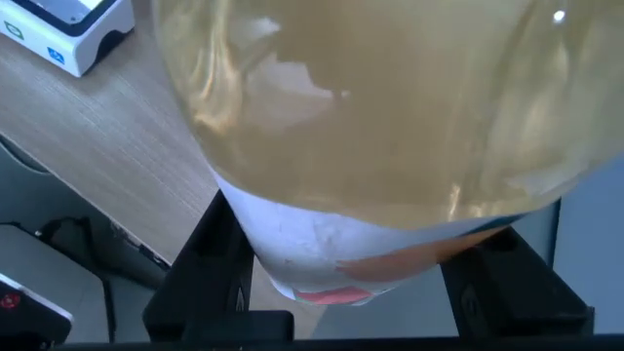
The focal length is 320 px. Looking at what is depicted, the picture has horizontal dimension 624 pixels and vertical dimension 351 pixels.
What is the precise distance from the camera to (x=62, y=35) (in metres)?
0.33

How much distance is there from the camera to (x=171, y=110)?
1.320 feet

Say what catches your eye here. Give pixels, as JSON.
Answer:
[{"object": "jar", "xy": [391, 127]}]

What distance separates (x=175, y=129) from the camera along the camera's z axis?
1.306 ft

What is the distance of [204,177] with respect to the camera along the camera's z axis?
0.40 metres

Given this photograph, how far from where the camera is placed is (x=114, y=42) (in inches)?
15.52

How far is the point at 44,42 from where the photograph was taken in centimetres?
33.1

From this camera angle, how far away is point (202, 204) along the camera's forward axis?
385mm

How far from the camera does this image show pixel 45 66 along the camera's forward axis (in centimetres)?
35.3
